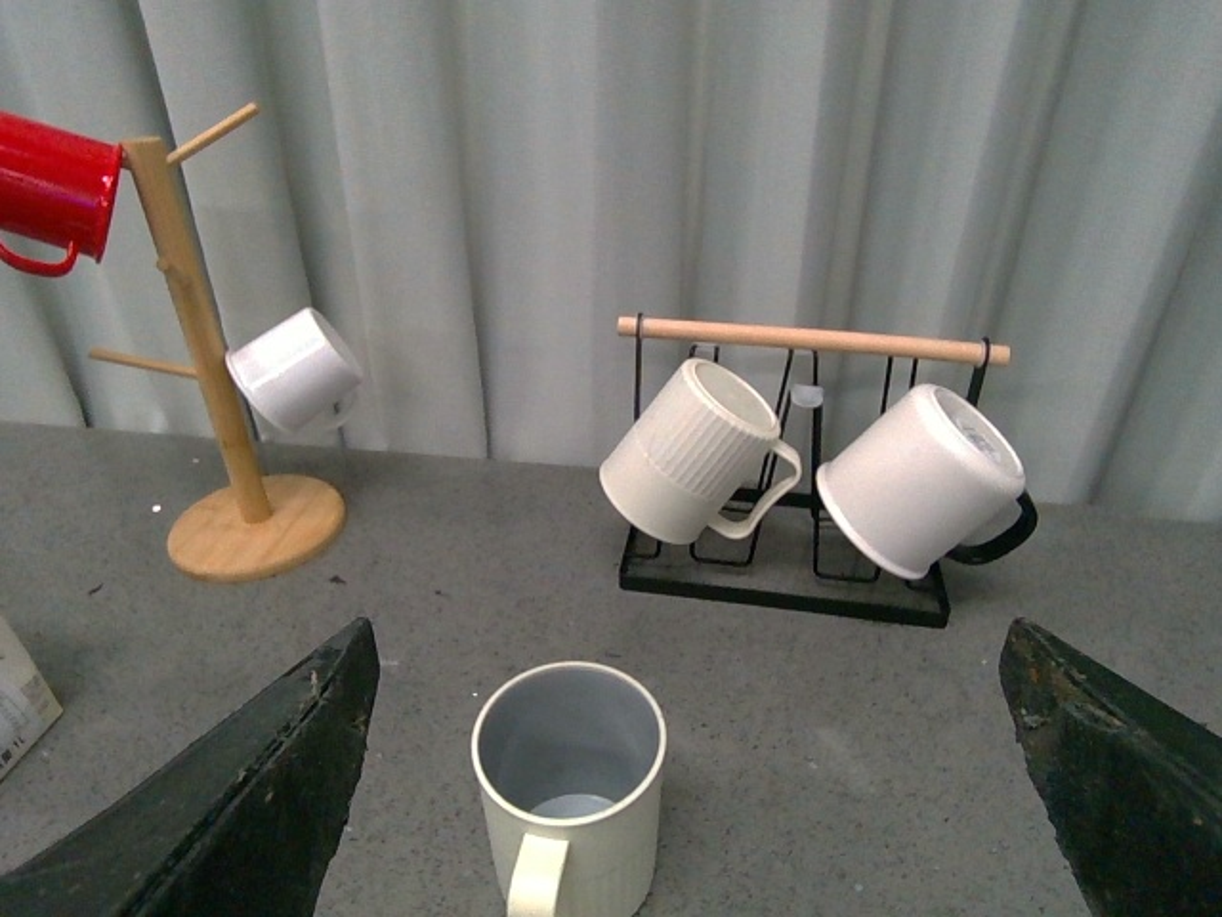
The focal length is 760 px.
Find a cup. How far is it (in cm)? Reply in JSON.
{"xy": [569, 736], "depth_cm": 37.9}
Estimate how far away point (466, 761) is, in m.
0.420
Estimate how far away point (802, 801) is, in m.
0.397
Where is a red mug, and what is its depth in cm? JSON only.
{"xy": [58, 172], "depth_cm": 41.4}
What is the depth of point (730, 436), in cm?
45.0
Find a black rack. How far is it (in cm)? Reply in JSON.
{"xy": [808, 572], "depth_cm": 55.5}
